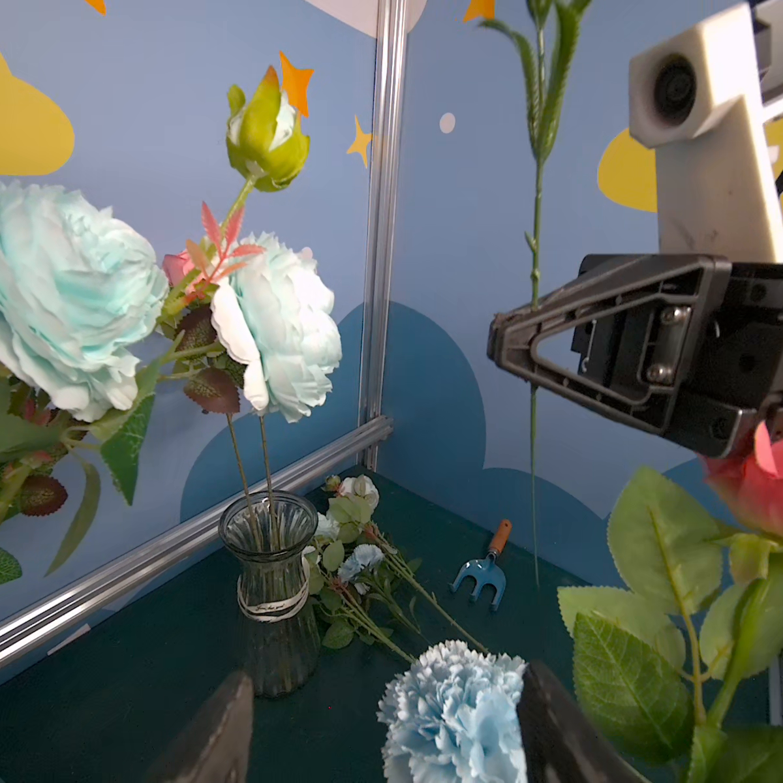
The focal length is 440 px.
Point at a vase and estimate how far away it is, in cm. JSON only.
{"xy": [265, 526], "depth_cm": 44.5}
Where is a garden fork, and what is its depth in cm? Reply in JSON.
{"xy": [487, 575], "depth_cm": 66.0}
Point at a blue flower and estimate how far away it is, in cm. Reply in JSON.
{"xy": [48, 273], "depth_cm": 12.6}
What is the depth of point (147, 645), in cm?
52.4
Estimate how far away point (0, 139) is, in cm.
35.3
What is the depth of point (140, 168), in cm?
43.4
